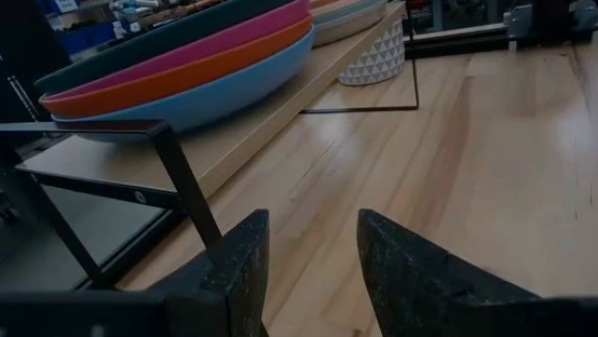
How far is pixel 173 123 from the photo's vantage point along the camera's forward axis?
0.638 feet

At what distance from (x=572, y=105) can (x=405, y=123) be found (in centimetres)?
19.0

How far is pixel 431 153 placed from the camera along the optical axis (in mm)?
410

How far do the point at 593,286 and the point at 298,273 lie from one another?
0.207 meters

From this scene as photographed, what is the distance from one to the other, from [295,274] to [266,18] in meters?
0.208

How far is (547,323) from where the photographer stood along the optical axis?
41mm

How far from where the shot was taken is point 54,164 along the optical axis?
245mm

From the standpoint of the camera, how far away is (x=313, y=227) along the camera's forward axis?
35.1 cm

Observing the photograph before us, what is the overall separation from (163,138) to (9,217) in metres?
3.094

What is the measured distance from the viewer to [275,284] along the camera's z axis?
301mm

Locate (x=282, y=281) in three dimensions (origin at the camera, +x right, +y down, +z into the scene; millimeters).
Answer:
(-15, 97, 302)

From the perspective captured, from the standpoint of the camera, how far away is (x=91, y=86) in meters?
0.179

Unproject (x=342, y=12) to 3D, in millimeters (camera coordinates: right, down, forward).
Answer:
(41, -148, 332)

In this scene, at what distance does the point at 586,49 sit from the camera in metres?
0.543

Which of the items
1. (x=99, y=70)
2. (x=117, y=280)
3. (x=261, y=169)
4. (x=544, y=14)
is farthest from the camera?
(x=544, y=14)

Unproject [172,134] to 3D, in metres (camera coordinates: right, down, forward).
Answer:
(-0.055, -0.015, 0.151)

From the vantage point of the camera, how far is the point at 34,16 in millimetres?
3414

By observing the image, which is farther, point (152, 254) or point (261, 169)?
point (261, 169)

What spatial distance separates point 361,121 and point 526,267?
1.037 feet

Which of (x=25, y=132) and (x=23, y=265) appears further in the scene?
(x=23, y=265)

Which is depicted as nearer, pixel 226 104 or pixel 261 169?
pixel 226 104

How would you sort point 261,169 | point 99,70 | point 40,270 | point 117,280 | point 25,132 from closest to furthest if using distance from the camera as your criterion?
point 99,70 < point 25,132 < point 117,280 < point 261,169 < point 40,270

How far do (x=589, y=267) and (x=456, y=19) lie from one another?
9.450 feet
